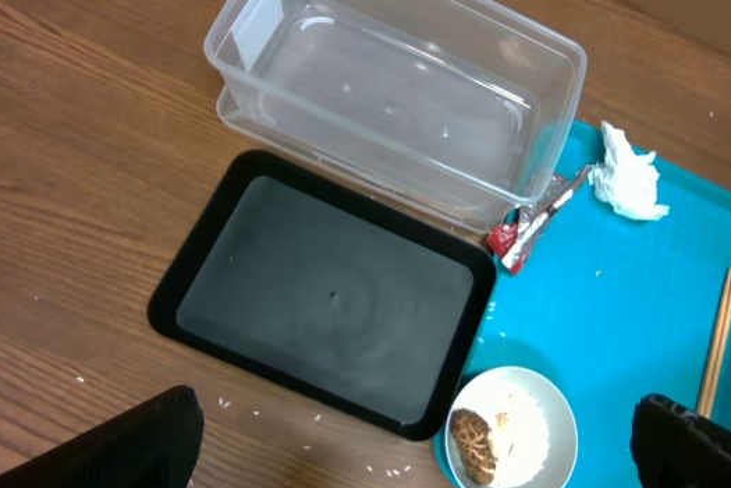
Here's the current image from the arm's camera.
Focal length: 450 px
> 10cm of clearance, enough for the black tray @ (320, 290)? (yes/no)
no
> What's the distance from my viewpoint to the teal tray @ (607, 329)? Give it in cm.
~47.8cm
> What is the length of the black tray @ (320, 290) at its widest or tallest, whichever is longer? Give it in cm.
~28.4cm
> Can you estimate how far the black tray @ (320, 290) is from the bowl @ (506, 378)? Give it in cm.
~19.7cm
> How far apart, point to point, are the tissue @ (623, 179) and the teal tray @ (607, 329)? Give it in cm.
~16.2cm
